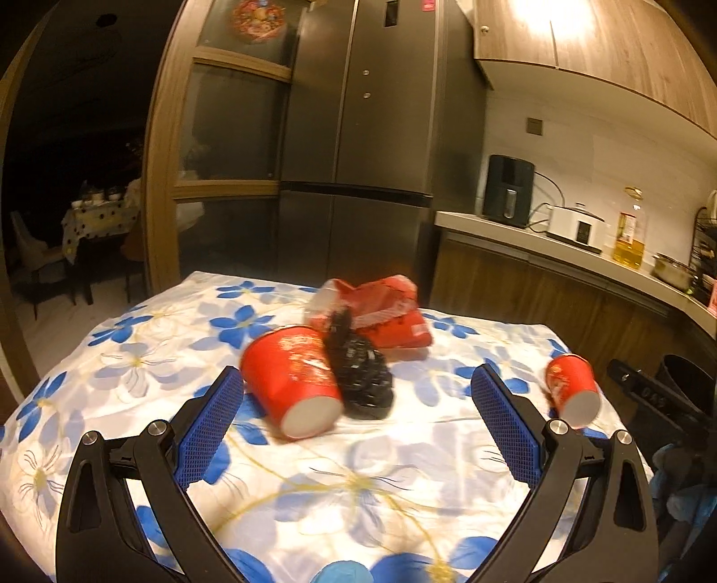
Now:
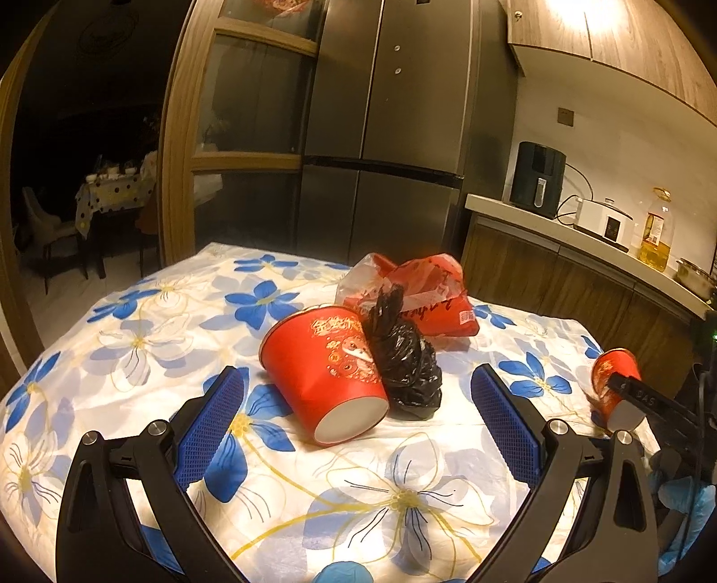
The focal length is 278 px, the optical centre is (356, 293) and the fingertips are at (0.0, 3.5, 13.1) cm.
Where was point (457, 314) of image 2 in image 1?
[410, 328]
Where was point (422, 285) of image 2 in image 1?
[379, 304]
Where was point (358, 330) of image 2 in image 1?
[317, 345]
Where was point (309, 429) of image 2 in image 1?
[279, 426]
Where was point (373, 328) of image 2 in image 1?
[328, 343]
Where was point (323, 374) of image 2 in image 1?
[287, 380]
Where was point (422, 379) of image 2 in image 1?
[374, 383]
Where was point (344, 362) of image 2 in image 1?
[304, 370]
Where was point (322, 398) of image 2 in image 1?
[287, 400]
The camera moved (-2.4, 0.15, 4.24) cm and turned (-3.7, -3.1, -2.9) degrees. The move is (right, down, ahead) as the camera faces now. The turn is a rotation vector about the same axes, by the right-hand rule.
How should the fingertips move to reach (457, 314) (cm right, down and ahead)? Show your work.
Match in image 1: (410, 328)
Lens distortion: too large to triangulate
Estimated depth ≈ 26.0 cm
Right of the camera ≈ 9.9 cm
Down from the camera ≈ 2.1 cm
From the fingertips = (right, down, depth) - fingertips = (9.9, 2.1, 26.0) - (0.0, 3.5, 13.1) = (9.9, -1.4, 12.9) cm
Between the fingers? no
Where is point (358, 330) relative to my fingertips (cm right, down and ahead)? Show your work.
Match in image 1: (317, 345)
Lens distortion: small
Without the rotation = (317, 345) rotated by (3.7, 3.1, 2.9) degrees = (330, 325)
Disparity in x = 330 - 358 = -28 px
Pixels from centre = 330 - 356 = -26 px
Depth = (focal length × move right - pixels from centre × move ahead) / disparity = (278 × (-2.4) - (-26) × 4.24) / (-28) = (-667.2 - (-110.24)) / (-28) = -556.96 / (-28) = 19.9 cm
Right of the camera = (x - centre x) × depth / focal length = (358 - 356) × 19.9 / 278 = 0.1 cm
Down from the camera = (y - centre y) × depth / focal length = (330 - 293) × 19.9 / 278 = 2.6 cm
From the fingertips = (right, down, depth) - fingertips = (0.1, 2.6, 19.9) - (0.0, 3.5, 13.1) = (0.1, -0.9, 6.8) cm
Between the fingers? no
